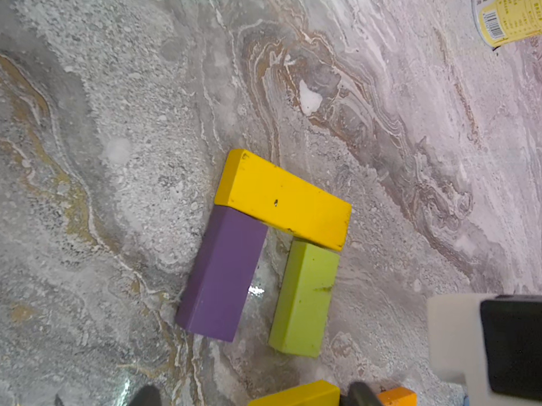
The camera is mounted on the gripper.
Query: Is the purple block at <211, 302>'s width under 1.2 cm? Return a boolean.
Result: false
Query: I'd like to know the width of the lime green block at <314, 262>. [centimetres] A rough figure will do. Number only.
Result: 3
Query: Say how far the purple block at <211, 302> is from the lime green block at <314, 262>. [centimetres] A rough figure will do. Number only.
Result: 7
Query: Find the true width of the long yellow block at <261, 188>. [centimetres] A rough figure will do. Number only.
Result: 3
